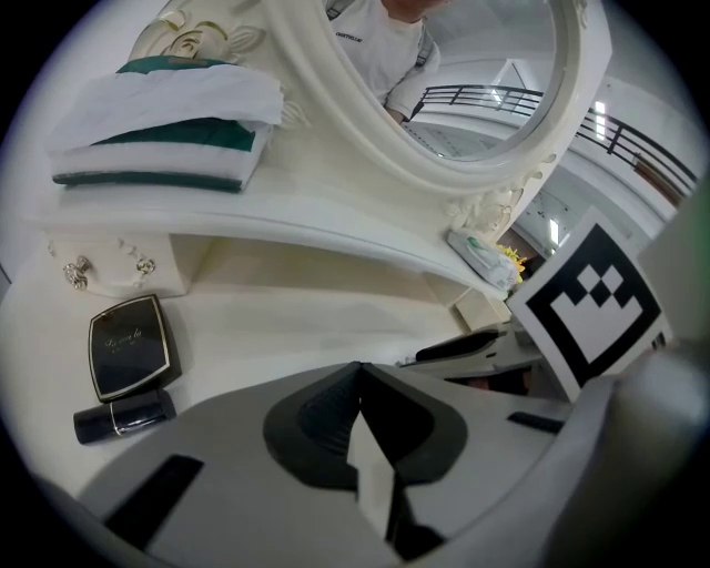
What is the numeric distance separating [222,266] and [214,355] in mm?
92

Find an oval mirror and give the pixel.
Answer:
(467, 56)

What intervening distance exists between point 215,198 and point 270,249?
124 millimetres

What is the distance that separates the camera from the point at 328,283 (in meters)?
0.205

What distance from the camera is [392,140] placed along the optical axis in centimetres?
14.5

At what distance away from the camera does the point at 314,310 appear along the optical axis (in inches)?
6.61

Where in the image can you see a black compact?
(131,346)

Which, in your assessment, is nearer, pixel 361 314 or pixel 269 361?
pixel 269 361

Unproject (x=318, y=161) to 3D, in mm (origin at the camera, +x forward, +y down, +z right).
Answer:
(157, -134, -44)

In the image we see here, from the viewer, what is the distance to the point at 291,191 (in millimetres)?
124

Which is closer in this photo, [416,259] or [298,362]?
[298,362]

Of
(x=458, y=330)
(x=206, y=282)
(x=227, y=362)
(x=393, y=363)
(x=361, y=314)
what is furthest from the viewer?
(x=458, y=330)

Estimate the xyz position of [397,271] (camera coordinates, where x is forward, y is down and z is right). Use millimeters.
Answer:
(314, -23, 74)

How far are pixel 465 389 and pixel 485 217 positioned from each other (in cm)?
34.3

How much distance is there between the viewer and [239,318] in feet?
0.400

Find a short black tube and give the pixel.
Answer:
[123, 415]

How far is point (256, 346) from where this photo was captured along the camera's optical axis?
116mm

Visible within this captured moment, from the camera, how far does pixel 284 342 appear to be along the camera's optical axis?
13.0cm

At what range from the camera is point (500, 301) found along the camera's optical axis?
0.329 m

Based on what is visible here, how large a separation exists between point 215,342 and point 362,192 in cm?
22.1
